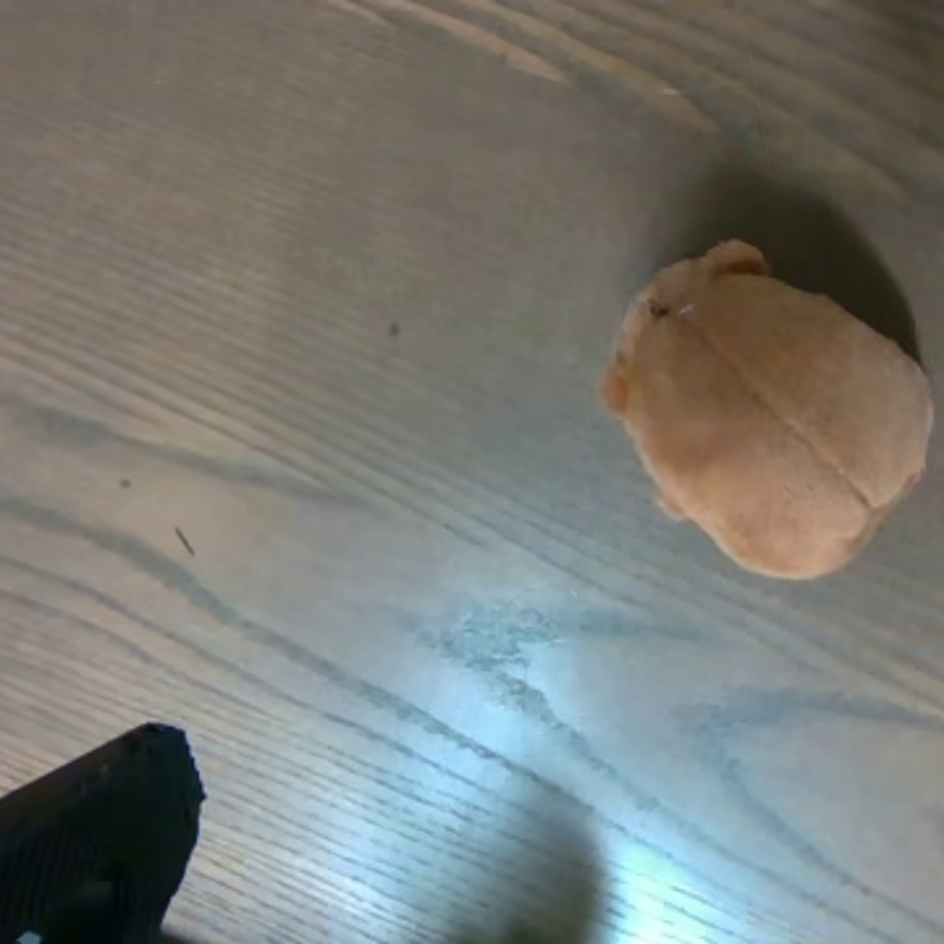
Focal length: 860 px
The brown plush toy at x=764, y=394 lies ahead of the gripper tips, along the gripper axis, by 16 cm.
The lateral correction needed for the brown plush toy at x=764, y=394 is to the right.
